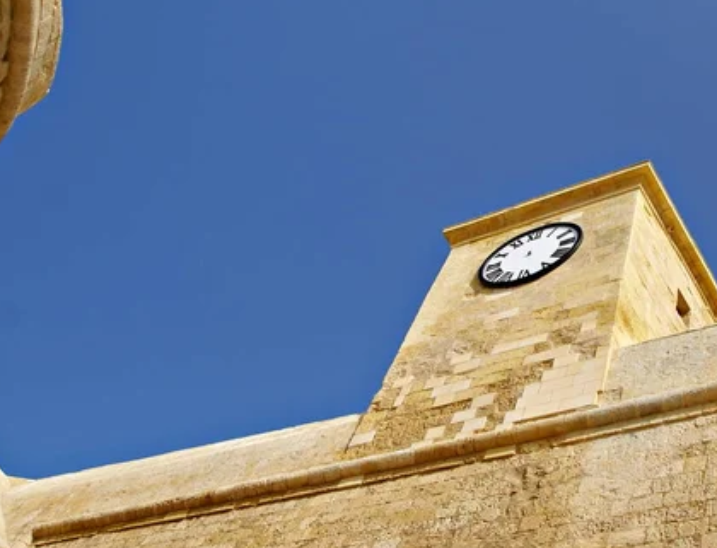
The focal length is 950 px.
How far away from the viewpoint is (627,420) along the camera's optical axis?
18.2ft

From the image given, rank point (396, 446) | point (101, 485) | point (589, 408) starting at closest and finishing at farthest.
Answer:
point (589, 408) < point (396, 446) < point (101, 485)

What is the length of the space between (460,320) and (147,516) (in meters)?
3.13

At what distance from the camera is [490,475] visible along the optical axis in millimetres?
5736

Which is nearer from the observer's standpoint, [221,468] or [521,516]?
[521,516]

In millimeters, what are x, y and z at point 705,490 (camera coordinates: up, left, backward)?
(-1094, -1754, -4736)

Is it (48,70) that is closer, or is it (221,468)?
(48,70)

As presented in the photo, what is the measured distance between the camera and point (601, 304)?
7495 millimetres

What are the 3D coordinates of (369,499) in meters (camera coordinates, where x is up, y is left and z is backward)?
(-1.45, -0.07, -6.12)

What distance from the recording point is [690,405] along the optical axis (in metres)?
5.38

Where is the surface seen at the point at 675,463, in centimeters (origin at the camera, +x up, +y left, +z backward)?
(-102, -170, -504)

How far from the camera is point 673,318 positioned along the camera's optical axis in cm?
891

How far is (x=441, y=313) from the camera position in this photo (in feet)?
28.8

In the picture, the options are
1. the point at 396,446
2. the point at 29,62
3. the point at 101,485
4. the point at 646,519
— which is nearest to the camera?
the point at 29,62

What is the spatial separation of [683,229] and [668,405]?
4893mm

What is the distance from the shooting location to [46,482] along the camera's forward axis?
9.17 metres

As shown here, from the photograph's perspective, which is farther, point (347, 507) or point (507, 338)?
point (507, 338)

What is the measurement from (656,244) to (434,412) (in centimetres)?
342

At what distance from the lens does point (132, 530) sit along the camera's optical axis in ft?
23.6

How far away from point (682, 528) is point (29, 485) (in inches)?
261

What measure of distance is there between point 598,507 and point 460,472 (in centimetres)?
112

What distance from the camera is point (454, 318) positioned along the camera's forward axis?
8554 millimetres

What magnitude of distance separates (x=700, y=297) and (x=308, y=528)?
5.84 metres
